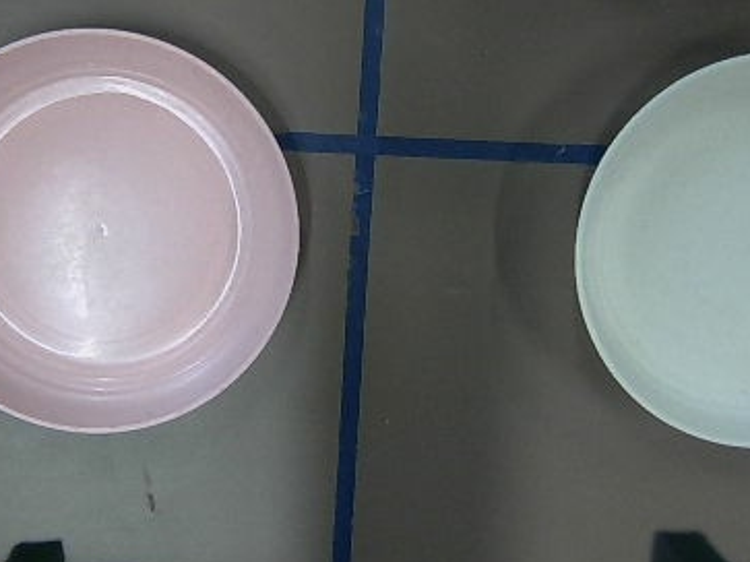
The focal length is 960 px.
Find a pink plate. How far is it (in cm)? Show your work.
Location: (94, 228)
Edges: (45, 426), (143, 36)
Apparent size = sqrt((143 - 45)^2 + (426 - 36)^2) = 402 px
Real size ≈ 20.6 cm
Distance = focal length * real size / apparent size = 960 * 20.6 / 402 = 49.2 cm
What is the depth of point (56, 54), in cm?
47.5
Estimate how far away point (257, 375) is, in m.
0.511
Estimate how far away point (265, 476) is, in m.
0.516
